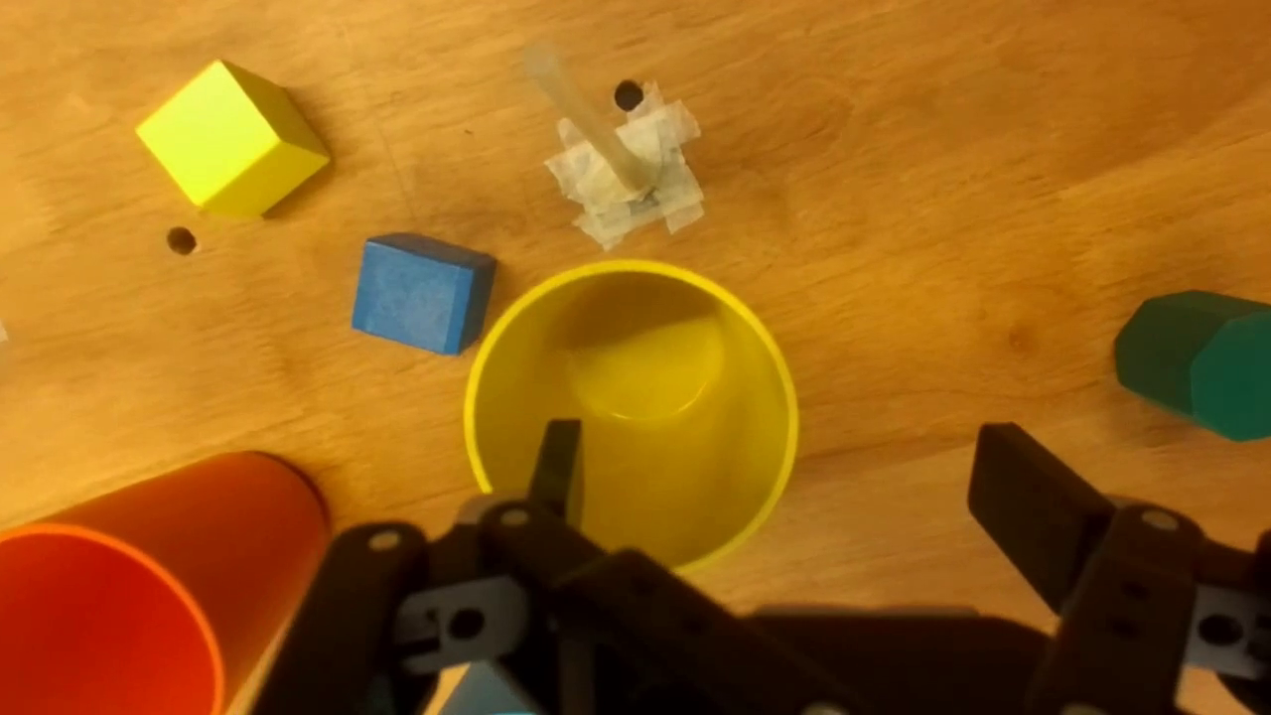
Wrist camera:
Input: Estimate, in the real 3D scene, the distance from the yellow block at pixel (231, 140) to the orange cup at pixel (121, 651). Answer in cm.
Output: 16.6 cm
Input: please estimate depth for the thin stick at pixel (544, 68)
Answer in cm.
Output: 14.2 cm
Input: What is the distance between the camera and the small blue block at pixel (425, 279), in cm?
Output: 21.9 cm
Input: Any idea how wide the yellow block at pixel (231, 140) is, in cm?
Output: 4.3 cm
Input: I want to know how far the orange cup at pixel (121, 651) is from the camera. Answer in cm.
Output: 23.4 cm
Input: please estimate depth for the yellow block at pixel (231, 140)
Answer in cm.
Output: 21.2 cm
